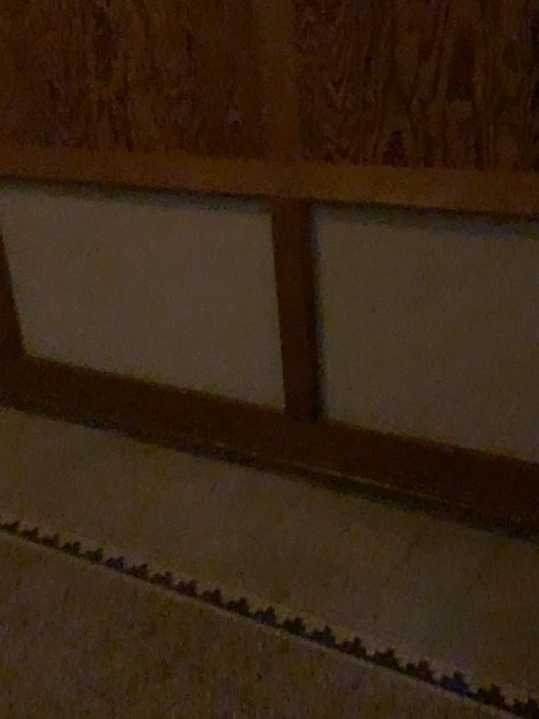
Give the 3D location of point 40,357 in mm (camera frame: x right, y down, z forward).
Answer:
(-840, -7, 3282)

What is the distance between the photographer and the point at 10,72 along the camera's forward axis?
111 inches

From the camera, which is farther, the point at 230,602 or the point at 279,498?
the point at 279,498

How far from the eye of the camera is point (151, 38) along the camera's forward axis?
96.7 inches

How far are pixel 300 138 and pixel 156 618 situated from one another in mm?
1273

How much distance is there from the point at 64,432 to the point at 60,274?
1.79 feet

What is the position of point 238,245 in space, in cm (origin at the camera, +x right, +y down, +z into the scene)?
(-9, -33, 260)

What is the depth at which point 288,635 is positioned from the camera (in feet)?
6.79

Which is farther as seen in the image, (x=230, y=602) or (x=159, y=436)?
(x=159, y=436)

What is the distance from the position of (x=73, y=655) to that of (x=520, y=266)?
1.40 metres

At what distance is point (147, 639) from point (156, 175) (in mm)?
1331

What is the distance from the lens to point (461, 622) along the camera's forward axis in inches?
80.6

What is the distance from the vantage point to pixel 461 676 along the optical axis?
1.89 metres

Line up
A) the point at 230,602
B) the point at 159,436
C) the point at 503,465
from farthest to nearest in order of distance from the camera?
the point at 159,436
the point at 503,465
the point at 230,602

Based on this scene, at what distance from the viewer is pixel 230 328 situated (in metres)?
2.73

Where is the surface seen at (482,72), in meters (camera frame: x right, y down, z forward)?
(0.48, -0.65, 1.98)

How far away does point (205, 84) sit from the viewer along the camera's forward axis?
2.42m

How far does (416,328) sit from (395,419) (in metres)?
0.29

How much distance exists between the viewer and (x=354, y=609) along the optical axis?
83.7 inches

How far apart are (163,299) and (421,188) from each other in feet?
3.29

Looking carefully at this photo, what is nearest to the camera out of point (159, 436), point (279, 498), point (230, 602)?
point (230, 602)

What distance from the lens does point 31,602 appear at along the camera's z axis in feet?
7.40

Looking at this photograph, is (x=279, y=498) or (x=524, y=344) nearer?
(x=524, y=344)
